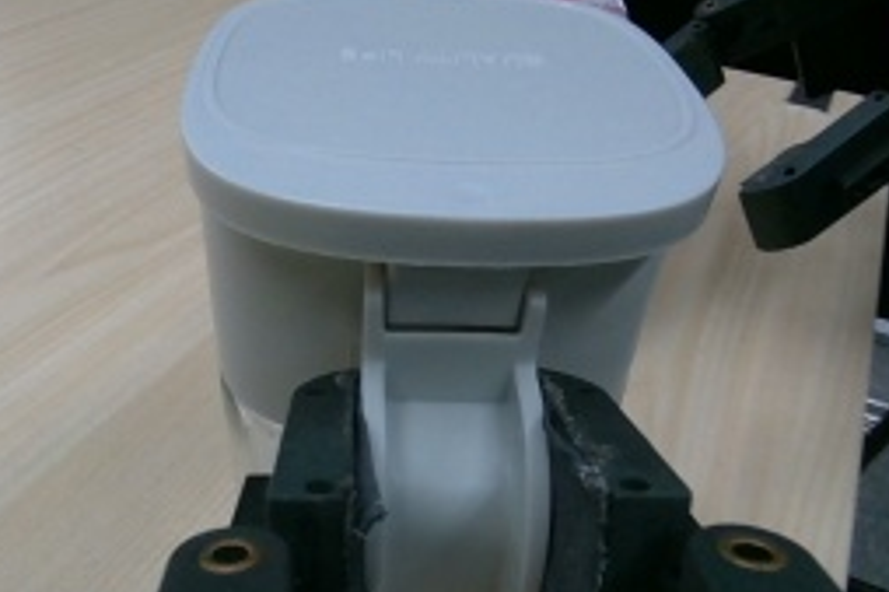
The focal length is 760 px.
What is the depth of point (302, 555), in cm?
7.6
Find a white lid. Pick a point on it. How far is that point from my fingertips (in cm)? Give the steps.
Where the fingertips would meet: pixel (450, 422), depth ≈ 11.2 cm
White lid: pixel (425, 124), depth ≈ 8.9 cm
Forward = object depth − fingertip depth = 8.9 − 11.2 = -2.3 cm
Right of the fingertips ≈ -0.5 cm
Down from the fingertips ≈ -3.6 cm
Distance = √(forward² + right² + down²) = √((-2.3)² + (-0.5)² + (-3.6)²) = 4.3 cm
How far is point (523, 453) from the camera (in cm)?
8.6
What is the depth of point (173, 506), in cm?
18.8
